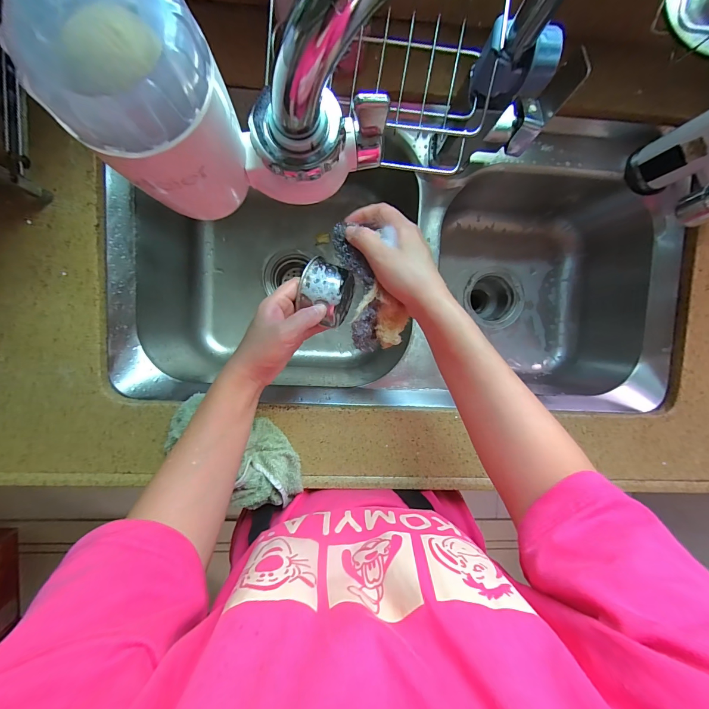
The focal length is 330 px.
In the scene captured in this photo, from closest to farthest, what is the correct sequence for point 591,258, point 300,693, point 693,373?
point 300,693
point 693,373
point 591,258

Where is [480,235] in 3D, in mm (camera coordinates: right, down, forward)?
(216, -205, 579)

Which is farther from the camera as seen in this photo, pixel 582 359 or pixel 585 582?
pixel 582 359

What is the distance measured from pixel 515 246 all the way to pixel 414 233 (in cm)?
37.1

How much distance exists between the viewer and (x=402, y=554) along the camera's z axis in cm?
23.0

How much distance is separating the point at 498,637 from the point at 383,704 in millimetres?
66

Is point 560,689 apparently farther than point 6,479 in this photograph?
No

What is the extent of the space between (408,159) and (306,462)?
15.69 inches

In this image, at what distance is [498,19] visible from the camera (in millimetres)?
249

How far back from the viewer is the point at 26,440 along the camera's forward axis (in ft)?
1.27

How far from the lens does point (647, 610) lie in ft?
0.55

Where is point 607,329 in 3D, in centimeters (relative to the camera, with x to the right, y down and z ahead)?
(39.0, -3.9, 51.9)

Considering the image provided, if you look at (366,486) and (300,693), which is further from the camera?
(366,486)

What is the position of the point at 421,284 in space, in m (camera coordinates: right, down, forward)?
(0.057, -0.060, 0.288)

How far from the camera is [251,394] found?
31.7cm

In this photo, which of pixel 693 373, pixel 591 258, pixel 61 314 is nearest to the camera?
pixel 61 314

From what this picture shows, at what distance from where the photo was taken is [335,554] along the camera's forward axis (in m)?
0.25

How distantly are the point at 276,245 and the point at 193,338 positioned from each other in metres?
0.22

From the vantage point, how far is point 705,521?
3.114 feet

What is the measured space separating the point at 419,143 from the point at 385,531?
434 mm

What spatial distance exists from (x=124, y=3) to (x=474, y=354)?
269mm

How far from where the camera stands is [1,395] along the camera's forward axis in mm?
381

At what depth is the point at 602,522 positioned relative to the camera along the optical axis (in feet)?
0.72
